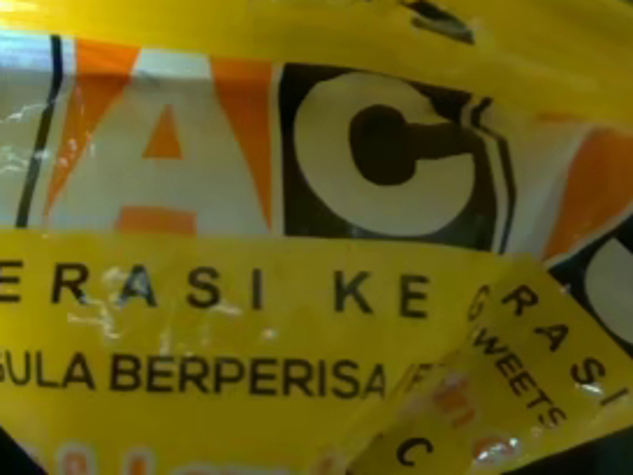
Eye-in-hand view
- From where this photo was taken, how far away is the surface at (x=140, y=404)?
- It's 2.6 inches away.
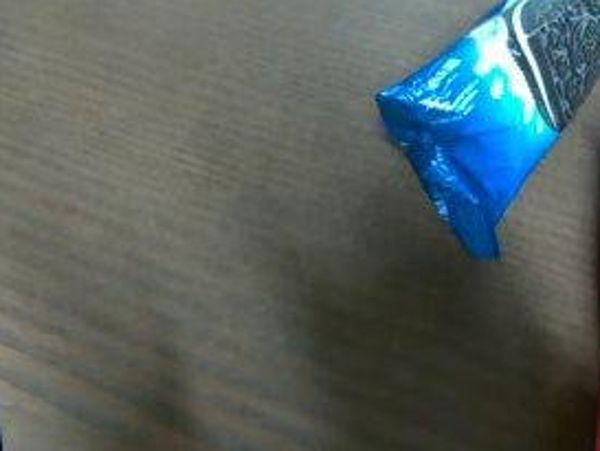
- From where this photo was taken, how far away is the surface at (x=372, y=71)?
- It's 9.4 inches away.
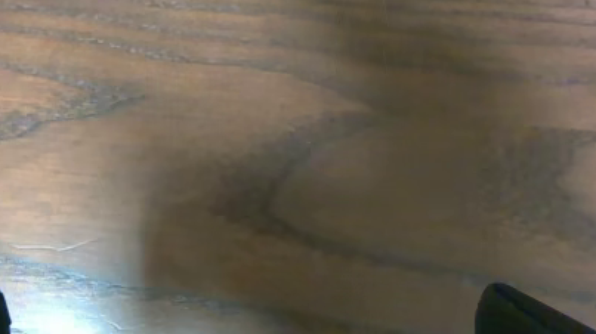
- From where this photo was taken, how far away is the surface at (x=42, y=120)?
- It's 6.0 inches away.
